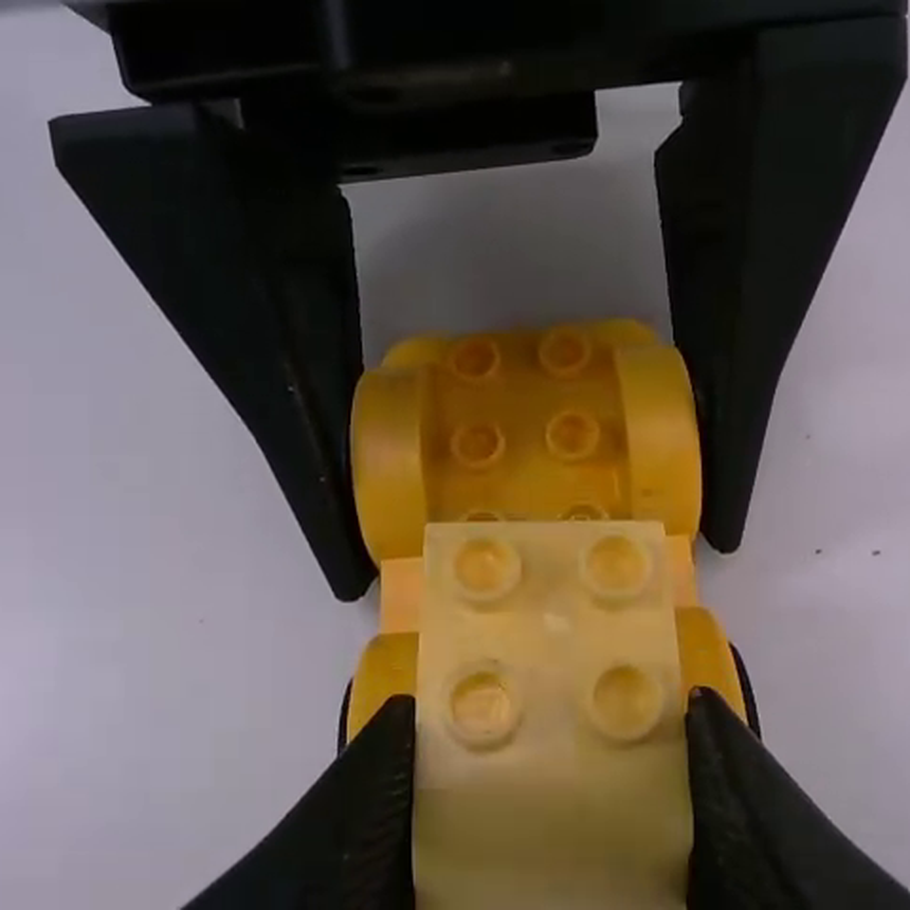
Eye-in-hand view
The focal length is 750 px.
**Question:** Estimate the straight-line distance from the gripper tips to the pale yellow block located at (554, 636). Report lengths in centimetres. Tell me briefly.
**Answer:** I estimate 1.3 centimeters.

